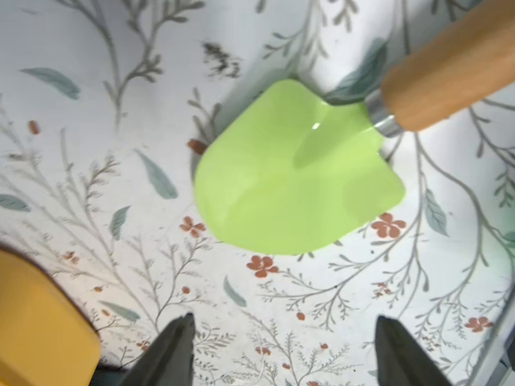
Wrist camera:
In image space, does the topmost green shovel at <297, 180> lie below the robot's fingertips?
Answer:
no
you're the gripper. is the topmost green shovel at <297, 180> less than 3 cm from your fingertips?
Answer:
no
